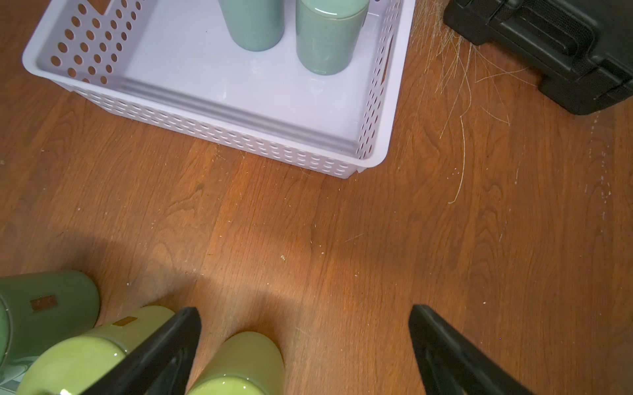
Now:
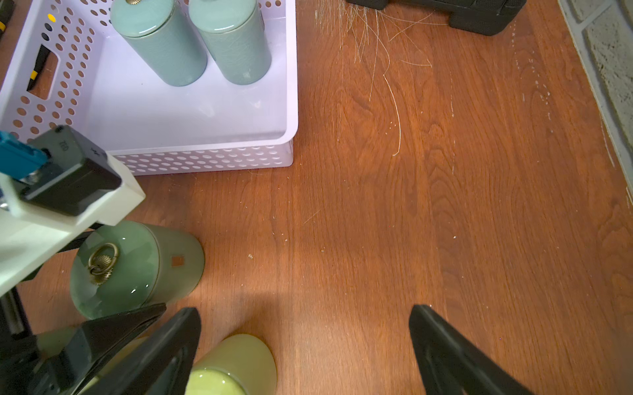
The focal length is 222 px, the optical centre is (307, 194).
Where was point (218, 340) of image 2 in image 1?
[230, 333]
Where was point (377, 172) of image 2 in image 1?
[429, 215]
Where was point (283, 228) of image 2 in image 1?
[322, 240]
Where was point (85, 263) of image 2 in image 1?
moved
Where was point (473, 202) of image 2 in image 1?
[511, 275]
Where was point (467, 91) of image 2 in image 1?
[535, 163]
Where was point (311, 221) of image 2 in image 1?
[351, 241]
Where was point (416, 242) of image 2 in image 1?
[447, 296]
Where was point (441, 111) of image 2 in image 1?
[505, 174]
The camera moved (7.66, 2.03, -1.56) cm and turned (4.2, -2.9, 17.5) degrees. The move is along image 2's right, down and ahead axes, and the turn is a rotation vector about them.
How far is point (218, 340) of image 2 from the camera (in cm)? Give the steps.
Same point in image 1: (230, 333)
Lens distortion: small, but non-square pixels can throw off triangulation
Estimated depth ≈ 24.5 cm
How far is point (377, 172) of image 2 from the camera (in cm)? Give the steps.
Same point in image 1: (429, 215)
Lens distortion: small
Corrected for the turn = (429, 215) rotated by (-4.2, 2.9, -17.5) degrees = (448, 191)
Parallax in x = 448 − 377 = 71 px
Pixels from centre = 448 − 307 = 141 px
Depth = (focal length × move right − pixels from centre × move ahead) ÷ parallax = (222 × 7.66 − 141 × (-1.56)) ÷ 71 = (1700.52 − (-219.96)) ÷ 71 = 1920.48 ÷ 71 = 27.0 cm
